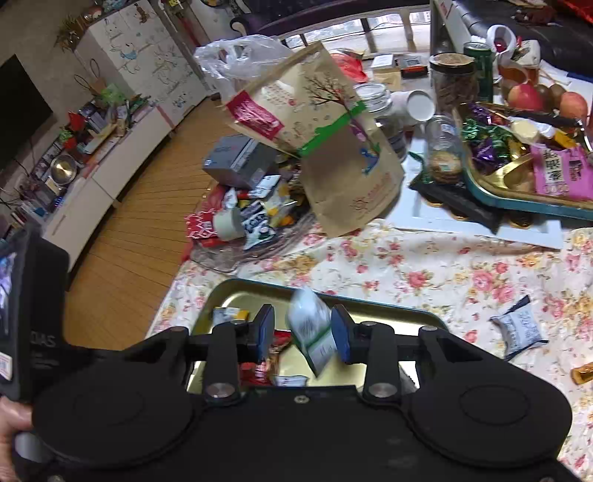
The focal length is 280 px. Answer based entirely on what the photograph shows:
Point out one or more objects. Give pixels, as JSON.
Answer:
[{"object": "blurred white-and-green packet", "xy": [311, 329]}]

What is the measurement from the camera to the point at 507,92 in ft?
1.248

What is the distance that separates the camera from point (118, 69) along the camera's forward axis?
1.413 meters

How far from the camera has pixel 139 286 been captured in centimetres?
99.3

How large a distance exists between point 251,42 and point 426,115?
0.939 ft

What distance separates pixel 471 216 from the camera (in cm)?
29.9

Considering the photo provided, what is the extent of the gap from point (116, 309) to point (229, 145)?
97.6cm

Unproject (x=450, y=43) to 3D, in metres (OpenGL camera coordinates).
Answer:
(0.276, 0.375, -0.361)

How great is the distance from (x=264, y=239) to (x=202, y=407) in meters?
0.355

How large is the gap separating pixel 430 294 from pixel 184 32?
2.481m

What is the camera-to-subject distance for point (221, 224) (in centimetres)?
40.9

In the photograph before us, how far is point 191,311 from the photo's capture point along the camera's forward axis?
390 millimetres

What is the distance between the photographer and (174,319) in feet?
1.271

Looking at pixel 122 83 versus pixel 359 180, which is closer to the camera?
pixel 359 180

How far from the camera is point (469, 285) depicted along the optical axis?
0.274 m

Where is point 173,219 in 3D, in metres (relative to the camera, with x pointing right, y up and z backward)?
(-0.595, 0.110, -1.167)

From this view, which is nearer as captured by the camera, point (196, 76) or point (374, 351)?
point (374, 351)

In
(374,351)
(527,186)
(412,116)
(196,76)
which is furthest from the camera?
(196,76)
